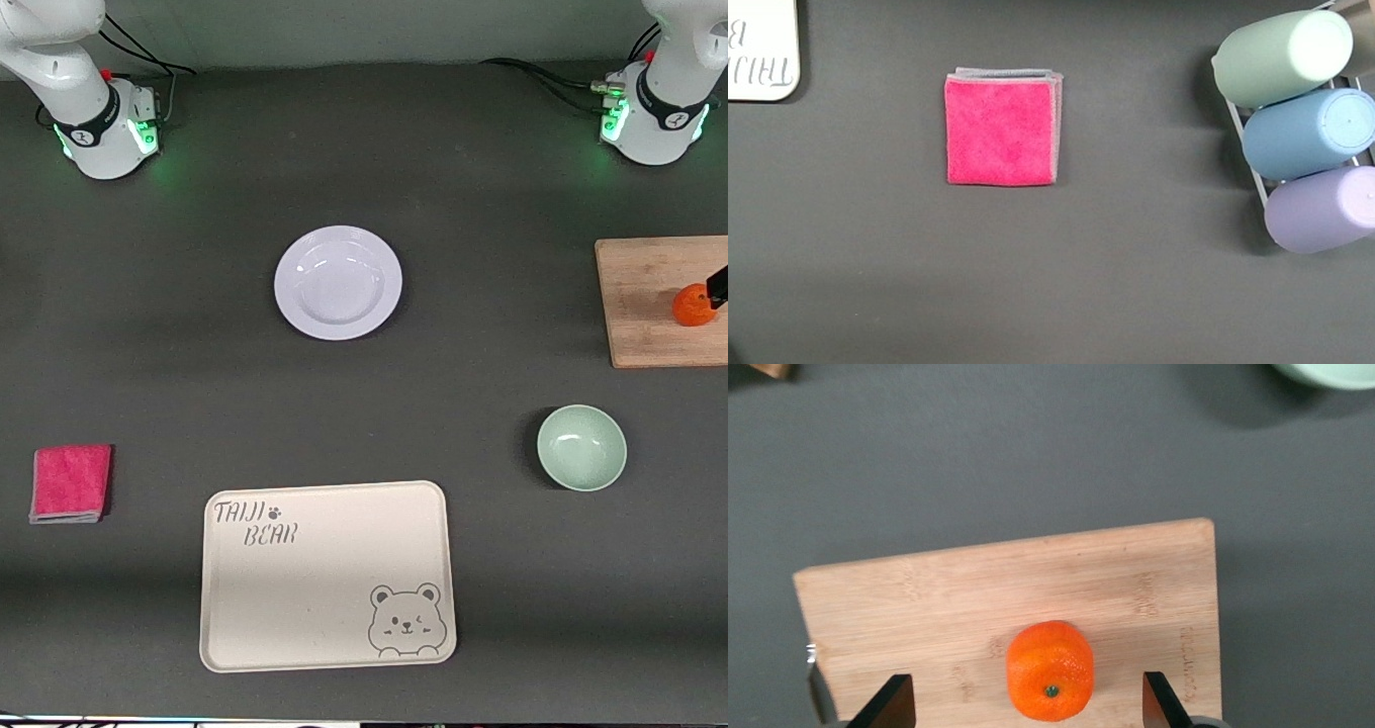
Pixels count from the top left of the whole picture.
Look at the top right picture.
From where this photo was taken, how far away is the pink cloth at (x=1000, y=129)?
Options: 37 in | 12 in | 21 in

21 in

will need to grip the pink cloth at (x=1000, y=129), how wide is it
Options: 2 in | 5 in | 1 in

5 in

